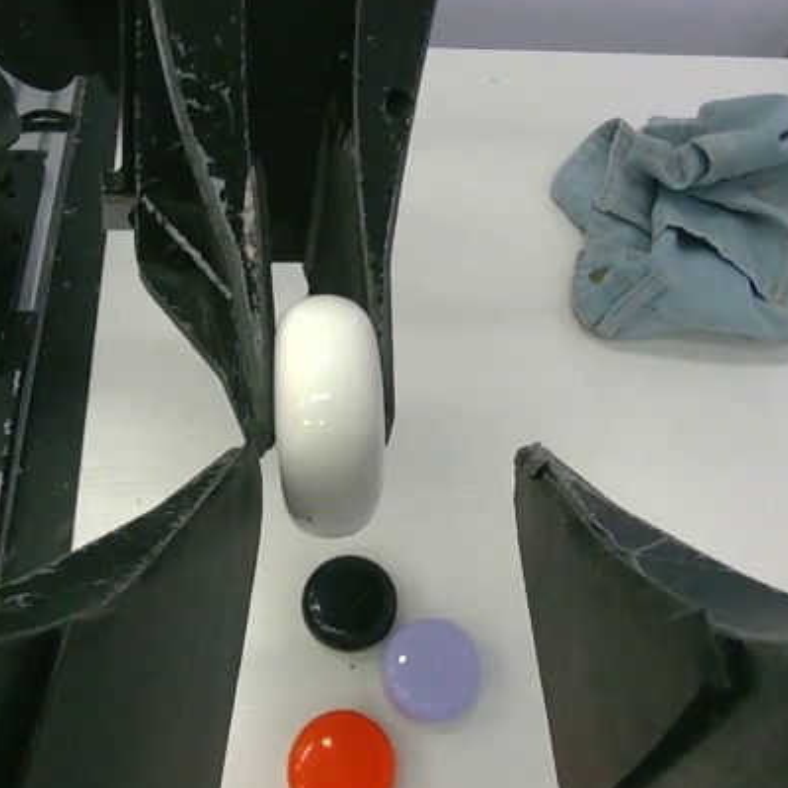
In the photo, the red disc at pixel (340,755) is found to the left of the gripper.
From the lens, the red disc at pixel (340,755) is about 34.6 cm away.
